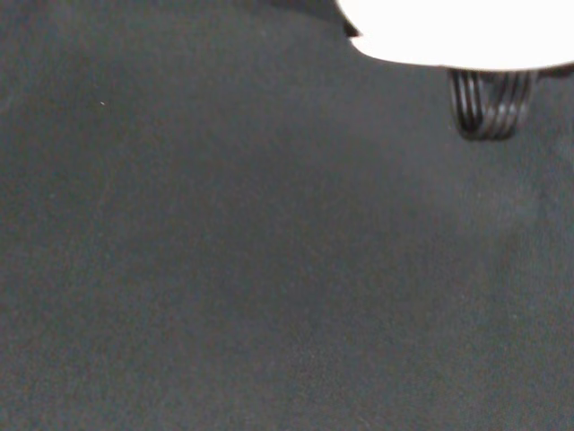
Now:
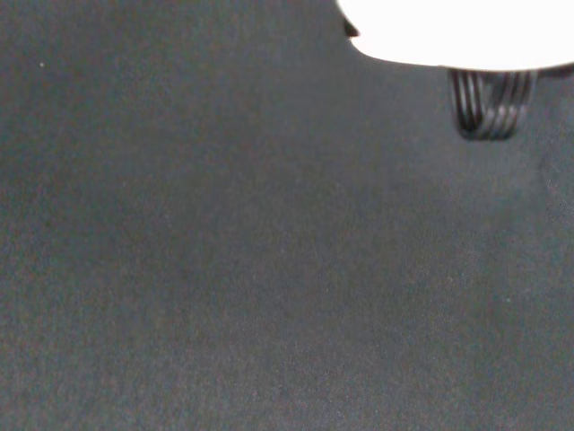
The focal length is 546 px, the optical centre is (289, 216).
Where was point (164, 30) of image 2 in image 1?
[208, 73]
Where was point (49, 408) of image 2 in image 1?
[98, 407]
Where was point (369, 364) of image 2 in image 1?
[388, 372]
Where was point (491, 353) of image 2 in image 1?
[499, 365]
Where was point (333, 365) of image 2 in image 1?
[355, 373]
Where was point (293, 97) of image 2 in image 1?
[320, 132]
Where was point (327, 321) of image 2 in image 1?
[350, 333]
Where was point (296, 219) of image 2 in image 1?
[322, 240]
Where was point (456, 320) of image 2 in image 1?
[467, 333]
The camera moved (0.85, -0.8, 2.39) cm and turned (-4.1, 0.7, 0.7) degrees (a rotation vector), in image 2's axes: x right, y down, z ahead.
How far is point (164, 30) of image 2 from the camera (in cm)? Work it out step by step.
In image 1: (208, 73)
Lens distortion: small
Without the rotation = (208, 73) rotated by (4.1, -0.7, -0.7) degrees = (197, 31)
Parallax in x = 197 − 164 = 33 px
Pixels from centre = 197 − 289 = -92 px
Depth = (focal length × move right − pixels from centre × move ahead) ÷ parallax = (546 × 0.85 − (-92) × 2.39) ÷ 33 = (464.1 − (-219.88)) ÷ 33 = 683.98 ÷ 33 = 20.7 cm
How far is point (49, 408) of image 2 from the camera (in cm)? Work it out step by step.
In image 1: (98, 407)
Lens distortion: small
Without the rotation = (98, 407) rotated by (4.1, -0.7, -0.7) degrees = (97, 367)
Parallax in x = 97 − 49 = 48 px
Pixels from centre = 97 − 289 = -192 px
Depth = (focal length × move right − pixels from centre × move ahead) ÷ parallax = (546 × 0.85 − (-192) × 2.39) ÷ 48 = (464.1 − (-458.88)) ÷ 48 = 922.98 ÷ 48 = 19.2 cm
